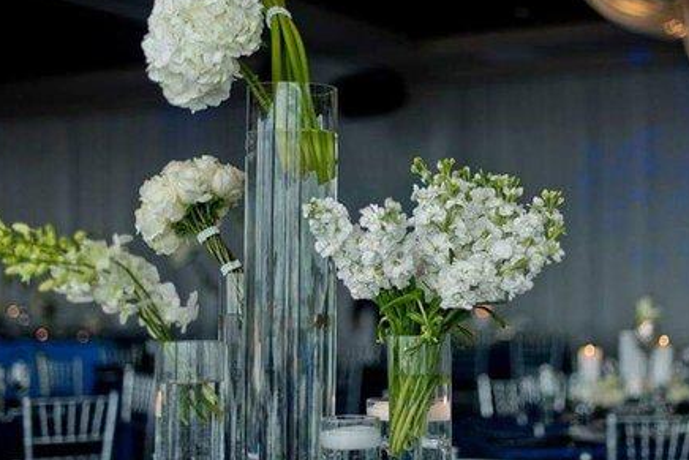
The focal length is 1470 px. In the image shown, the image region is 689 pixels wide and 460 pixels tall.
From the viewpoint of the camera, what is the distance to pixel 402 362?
2298mm

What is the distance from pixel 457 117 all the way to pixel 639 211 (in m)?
1.83

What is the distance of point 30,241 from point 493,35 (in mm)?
10220

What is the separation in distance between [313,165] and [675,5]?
183 inches

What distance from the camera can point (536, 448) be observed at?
508 centimetres

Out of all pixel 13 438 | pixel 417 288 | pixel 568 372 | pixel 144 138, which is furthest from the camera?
pixel 144 138

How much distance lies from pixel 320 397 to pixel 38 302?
1121 centimetres

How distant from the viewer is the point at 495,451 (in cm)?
497

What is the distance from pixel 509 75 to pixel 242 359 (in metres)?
10.5

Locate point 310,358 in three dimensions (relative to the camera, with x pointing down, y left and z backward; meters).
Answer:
(0.20, 0.05, -2.36)

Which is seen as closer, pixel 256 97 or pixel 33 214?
pixel 256 97

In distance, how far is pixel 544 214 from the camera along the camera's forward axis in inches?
87.9

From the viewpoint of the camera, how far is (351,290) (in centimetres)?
226

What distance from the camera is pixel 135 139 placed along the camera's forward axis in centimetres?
1415

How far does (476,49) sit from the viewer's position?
1248cm

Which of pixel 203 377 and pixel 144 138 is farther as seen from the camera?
pixel 144 138

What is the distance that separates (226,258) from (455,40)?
10164mm

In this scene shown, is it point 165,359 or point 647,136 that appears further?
point 647,136

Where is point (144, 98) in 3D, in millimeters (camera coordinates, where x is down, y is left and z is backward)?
(-1249, 1902, -14041)

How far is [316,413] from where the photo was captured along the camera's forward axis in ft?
7.74

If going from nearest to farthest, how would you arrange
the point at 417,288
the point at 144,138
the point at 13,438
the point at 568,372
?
the point at 417,288
the point at 13,438
the point at 568,372
the point at 144,138

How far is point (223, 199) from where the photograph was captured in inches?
98.5

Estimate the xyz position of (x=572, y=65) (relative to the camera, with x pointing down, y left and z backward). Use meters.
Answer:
(-1.38, -1.92, -12.28)
